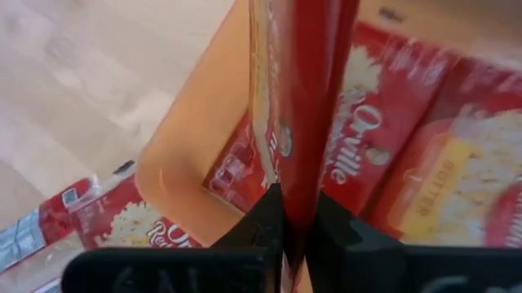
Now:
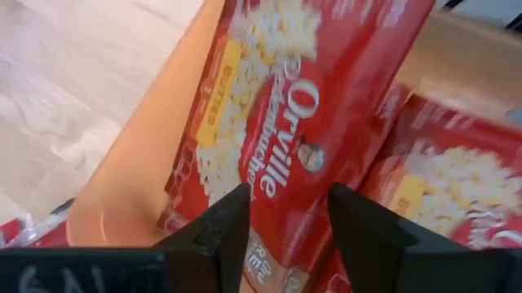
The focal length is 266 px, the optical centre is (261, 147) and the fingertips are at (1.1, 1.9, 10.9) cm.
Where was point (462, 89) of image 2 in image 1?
[516, 49]
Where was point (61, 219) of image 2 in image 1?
[121, 178]
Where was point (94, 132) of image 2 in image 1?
[148, 103]
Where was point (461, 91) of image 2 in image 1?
[515, 51]
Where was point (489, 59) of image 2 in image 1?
out of view
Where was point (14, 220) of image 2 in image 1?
[83, 180]
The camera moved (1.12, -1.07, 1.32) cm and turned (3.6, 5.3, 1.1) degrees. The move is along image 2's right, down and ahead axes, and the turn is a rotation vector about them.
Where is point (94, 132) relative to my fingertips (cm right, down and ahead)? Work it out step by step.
Match in image 1: (148, 103)
Lens distortion: small
With the camera's turn undone = (148, 103) rotated by (-3.6, -5.3, -1.1) degrees = (118, 121)
Shift in x = 118 − 94 = 24 px
Pixels from centre = 118 − 261 = -143 px
Depth = (focal length × move right − pixels from centre × move ahead) ÷ shift = (266 × 1.12 − (-143) × 1.32) ÷ 24 = (297.92 − (-188.76)) ÷ 24 = 486.68 ÷ 24 = 20.3 cm
Right of the camera ≈ -12.9 cm
Down from the camera ≈ -1.2 cm
From the fingertips = (right, down, depth) − fingertips = (-12.9, -1.2, 20.3) − (1.1, 1.9, 10.9) = (-14.0, -3.1, 9.4) cm
Is that point where the fingertips would close? no
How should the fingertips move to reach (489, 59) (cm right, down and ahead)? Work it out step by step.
Match in image 1: out of view, so can't triangulate
Depth by eye ≈ 14.7 cm
Right of the camera ≈ 12.8 cm
Down from the camera ≈ -5.0 cm
From the fingertips = (right, down, depth) − fingertips = (12.8, -5.0, 14.7) − (1.1, 1.9, 10.9) = (11.7, -6.9, 3.8) cm
Is that point where the fingertips would close? no
